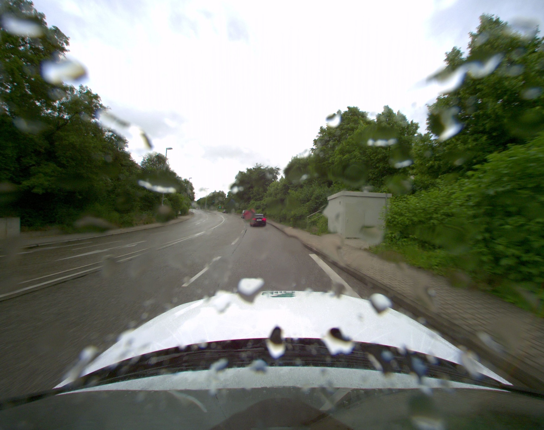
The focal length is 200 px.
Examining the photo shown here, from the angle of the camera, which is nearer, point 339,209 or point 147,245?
point 147,245

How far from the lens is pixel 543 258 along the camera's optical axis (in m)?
3.22

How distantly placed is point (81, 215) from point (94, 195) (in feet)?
7.16

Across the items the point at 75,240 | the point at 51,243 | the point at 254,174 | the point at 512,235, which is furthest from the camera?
the point at 254,174

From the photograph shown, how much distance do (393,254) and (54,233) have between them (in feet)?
65.2

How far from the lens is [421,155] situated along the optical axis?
10.0 m

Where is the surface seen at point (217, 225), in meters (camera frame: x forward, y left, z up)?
(25.88, 7.46, -1.45)

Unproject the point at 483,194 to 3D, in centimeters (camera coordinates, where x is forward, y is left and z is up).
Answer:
(376, -384, 35)

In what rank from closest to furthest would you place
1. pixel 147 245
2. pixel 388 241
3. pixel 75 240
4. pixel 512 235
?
pixel 512 235 < pixel 388 241 < pixel 147 245 < pixel 75 240

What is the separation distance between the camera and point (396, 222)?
695 centimetres

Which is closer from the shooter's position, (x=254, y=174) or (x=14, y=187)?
(x=14, y=187)

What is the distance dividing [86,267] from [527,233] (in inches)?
403

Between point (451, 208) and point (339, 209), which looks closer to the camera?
point (451, 208)

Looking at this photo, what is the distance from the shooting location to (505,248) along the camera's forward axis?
10.8 ft

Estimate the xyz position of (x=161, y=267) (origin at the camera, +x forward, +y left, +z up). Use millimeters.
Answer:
(6023, 3380, -1577)

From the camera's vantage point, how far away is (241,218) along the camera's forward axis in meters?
42.8

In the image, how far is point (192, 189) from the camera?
6136 centimetres

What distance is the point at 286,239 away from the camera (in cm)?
1224

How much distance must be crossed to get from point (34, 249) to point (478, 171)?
58.3 ft

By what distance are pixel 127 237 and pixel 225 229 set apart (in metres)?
8.21

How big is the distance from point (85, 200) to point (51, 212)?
5177 mm

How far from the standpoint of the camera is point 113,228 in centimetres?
1813

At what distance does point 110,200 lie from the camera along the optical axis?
61.7ft
